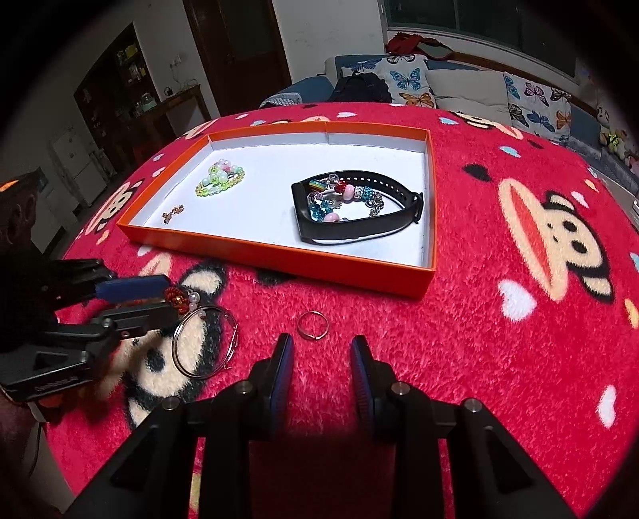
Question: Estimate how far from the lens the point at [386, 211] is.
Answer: 16.0 cm.

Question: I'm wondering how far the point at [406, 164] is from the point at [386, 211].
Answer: 7.1 cm.

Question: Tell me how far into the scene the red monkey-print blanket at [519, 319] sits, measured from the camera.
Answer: 10.2 cm.

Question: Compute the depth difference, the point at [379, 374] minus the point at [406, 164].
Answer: -10.9 cm.

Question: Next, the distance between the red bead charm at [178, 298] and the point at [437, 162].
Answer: 23.9 cm.

